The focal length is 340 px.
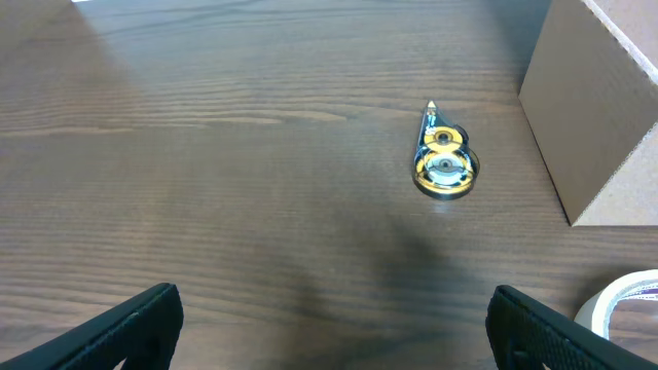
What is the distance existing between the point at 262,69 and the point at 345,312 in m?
0.28

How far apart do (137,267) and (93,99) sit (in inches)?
10.14

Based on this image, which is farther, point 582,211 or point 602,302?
point 582,211

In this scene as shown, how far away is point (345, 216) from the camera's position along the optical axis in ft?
0.80

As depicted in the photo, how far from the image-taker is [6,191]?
0.31 meters

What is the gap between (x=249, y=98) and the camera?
1.136 ft

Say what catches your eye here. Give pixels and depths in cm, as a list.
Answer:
- container [595, 113]: 17.9 cm
- dispenser [443, 163]: 24.6 cm

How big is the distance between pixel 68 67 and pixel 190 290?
1.342 ft

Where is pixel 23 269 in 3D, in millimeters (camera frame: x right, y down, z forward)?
(-236, 65, 252)

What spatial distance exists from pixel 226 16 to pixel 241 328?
0.43 m

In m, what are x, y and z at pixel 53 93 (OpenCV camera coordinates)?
(-0.342, -0.114, 0.407)

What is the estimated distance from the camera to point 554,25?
223mm

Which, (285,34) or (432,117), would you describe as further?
(285,34)

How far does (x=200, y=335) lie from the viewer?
0.674 feet

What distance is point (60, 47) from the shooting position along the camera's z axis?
1.583 ft

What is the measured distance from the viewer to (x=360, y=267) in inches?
8.59

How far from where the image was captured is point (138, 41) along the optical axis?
460mm

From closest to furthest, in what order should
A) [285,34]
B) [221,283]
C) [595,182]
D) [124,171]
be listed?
[595,182], [221,283], [124,171], [285,34]
